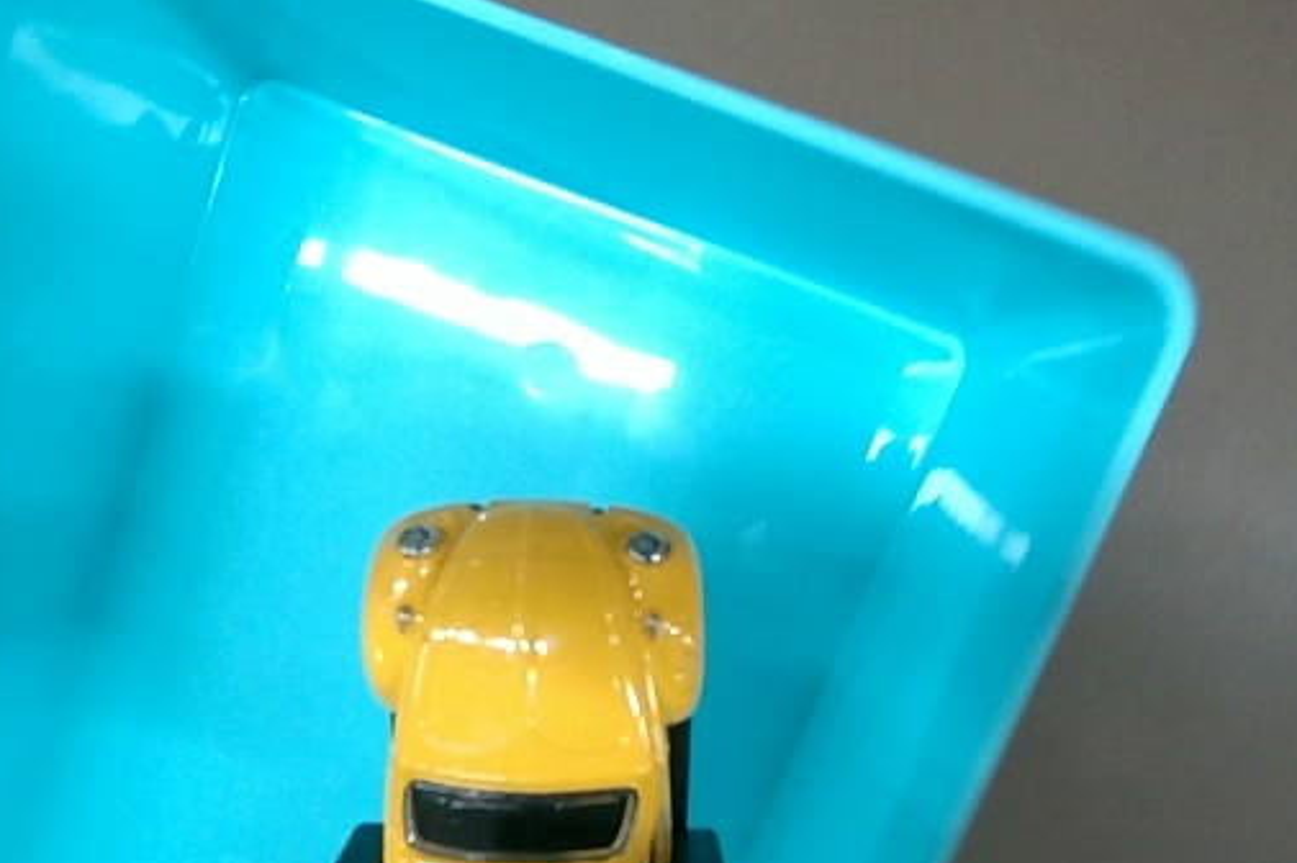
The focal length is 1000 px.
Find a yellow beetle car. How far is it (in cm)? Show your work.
Position in the image: (532, 627)
Endpoints: (386, 823), (671, 823)
Size in the image = 671 − 386 = 285 px
Real size ≈ 3.8 cm
Depth = focal length × real size / size in the image = 1000 × 3.8 / 285 = 13.3 cm
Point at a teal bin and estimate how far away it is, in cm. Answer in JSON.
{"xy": [283, 242], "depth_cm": 28.5}
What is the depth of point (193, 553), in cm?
29.9
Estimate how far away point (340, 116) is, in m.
0.28
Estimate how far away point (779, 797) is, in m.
0.30
